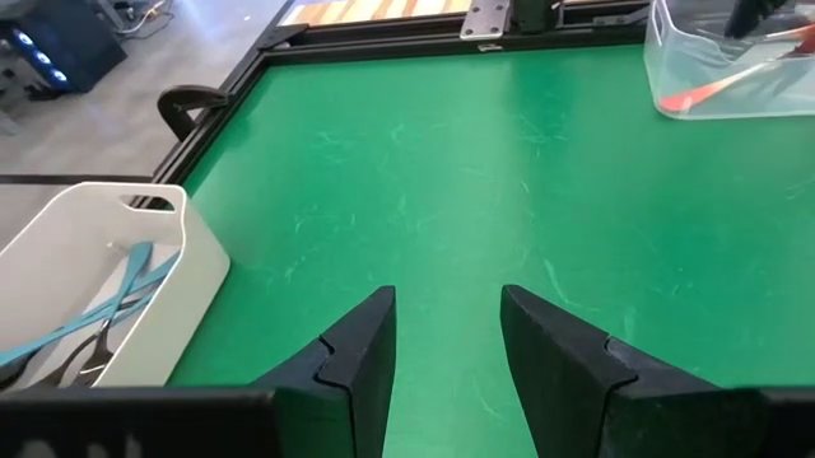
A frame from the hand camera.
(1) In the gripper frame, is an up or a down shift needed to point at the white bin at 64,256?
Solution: Shift down.
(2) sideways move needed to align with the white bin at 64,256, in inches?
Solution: I'd say 12.2 in to the left.
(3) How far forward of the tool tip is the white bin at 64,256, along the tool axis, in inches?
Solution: About 8.8 in along the axis.
